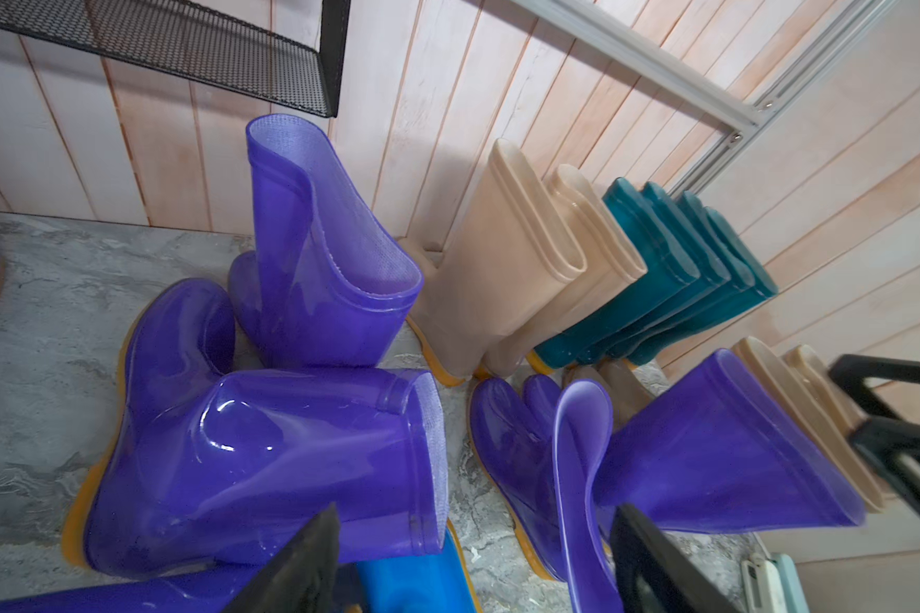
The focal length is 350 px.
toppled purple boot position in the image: (254, 456)
